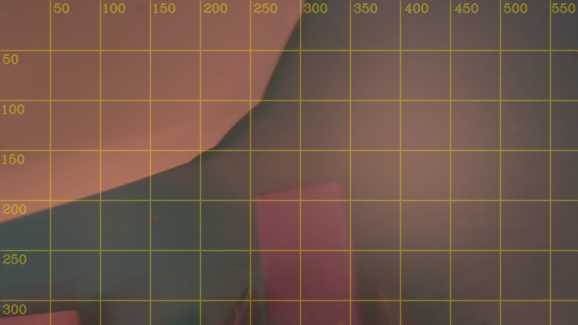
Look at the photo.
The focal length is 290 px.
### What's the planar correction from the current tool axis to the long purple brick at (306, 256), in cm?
left 0.2, up 2.0

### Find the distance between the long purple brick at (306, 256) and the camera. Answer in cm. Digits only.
8.8

